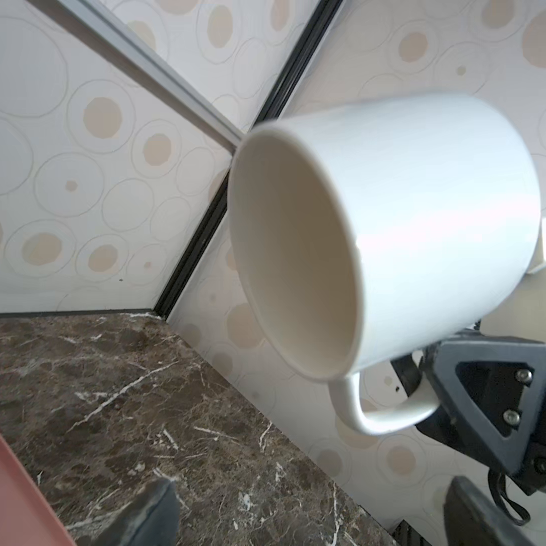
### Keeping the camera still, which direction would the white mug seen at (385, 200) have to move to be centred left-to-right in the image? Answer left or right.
left

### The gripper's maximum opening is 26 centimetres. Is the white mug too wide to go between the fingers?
no

